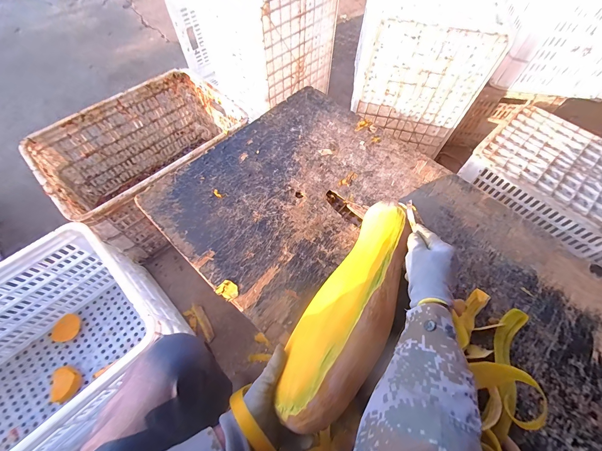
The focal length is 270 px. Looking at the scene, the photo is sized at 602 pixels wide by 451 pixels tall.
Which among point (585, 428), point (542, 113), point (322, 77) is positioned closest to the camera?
point (585, 428)

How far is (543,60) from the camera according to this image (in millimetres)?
841

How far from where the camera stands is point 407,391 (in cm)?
30.2

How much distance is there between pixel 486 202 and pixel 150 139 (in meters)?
1.075

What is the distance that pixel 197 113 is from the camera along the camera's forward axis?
1.030 m

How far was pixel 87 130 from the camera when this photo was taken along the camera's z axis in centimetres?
80.7

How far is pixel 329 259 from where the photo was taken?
1.917ft

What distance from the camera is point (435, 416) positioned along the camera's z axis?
0.273 m

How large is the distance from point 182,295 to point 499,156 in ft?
3.332

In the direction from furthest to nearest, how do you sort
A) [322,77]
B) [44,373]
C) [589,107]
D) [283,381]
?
1. [589,107]
2. [322,77]
3. [44,373]
4. [283,381]

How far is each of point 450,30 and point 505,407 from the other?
32.34 inches

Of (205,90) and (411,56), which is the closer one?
(411,56)

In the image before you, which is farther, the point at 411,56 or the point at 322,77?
the point at 322,77

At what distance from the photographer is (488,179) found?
78.0 centimetres

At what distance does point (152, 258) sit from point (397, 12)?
995mm

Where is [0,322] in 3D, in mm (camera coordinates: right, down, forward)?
(-745, 242, 674)

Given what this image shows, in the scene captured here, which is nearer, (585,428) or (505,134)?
(585,428)

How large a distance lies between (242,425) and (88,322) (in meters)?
0.702

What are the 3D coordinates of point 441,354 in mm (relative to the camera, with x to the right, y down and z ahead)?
(168, 154, 324)

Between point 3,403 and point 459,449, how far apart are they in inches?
41.84

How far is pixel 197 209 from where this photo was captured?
63.4 cm

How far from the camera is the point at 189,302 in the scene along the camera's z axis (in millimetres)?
831

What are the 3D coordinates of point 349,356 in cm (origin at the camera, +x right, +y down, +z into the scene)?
(6.8, 18.1, 37.6)
